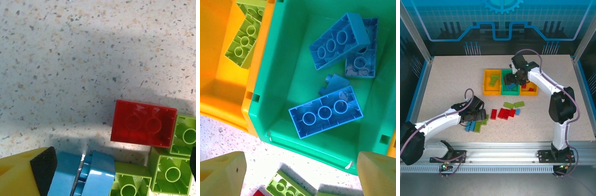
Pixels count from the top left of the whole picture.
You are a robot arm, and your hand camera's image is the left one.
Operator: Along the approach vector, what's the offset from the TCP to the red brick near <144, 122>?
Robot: 35 mm
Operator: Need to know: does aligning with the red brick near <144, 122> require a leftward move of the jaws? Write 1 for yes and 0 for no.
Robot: 0
